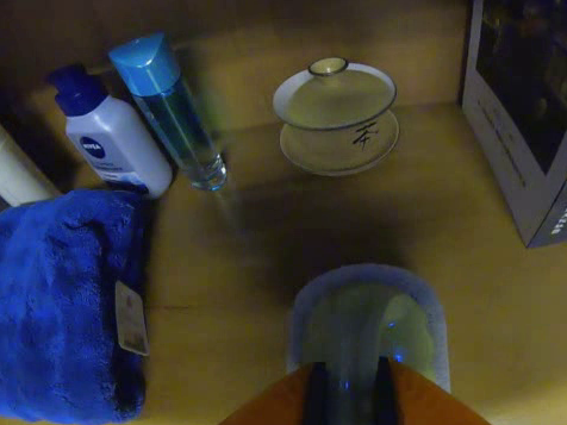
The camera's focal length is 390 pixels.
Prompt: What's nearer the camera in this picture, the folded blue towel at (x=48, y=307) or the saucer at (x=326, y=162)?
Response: folded blue towel

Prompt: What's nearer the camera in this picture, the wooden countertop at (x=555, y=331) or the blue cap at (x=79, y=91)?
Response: wooden countertop

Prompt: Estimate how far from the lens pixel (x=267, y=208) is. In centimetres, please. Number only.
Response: 28

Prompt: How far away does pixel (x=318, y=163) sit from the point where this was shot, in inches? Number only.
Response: 11

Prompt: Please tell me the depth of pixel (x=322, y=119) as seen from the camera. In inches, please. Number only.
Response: 9

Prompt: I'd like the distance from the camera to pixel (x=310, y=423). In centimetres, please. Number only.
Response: 10

